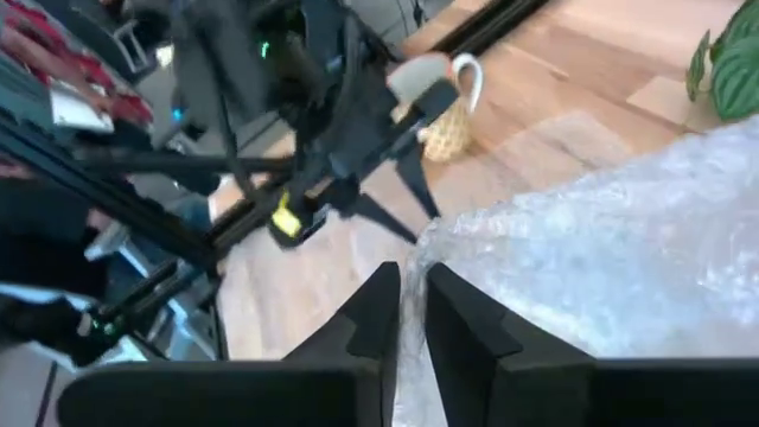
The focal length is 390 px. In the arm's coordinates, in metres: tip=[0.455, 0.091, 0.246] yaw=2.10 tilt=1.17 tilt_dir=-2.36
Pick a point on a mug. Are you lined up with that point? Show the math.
Mug: at (444, 136)
Going straight down, the gripper lands: below the image
Offset right in the image ≈ -0.035 m
Offset up in the image ≈ 0.302 m
Image right, in the arm's axes = (cos(yaw), sin(yaw)) = (cos(2.10), sin(2.10)) = (-0.505, 0.863)
Image up, in the arm's axes = (-sin(yaw), cos(yaw)) = (-0.863, -0.505)
Move = offset right × image right + offset up × image up = -0.035 × (-0.505, 0.863) + 0.302 × (-0.863, -0.505) = (-0.243, -0.183) m
Goal = tip + move = (0.455, 0.091) + (-0.243, -0.183) = (0.212, -0.092) m
Length of the move = √((-0.243)² + (-0.183)²) = 0.304 m
Lined up (within 0.02 m)? 0.304 ≥ 0.02, so no
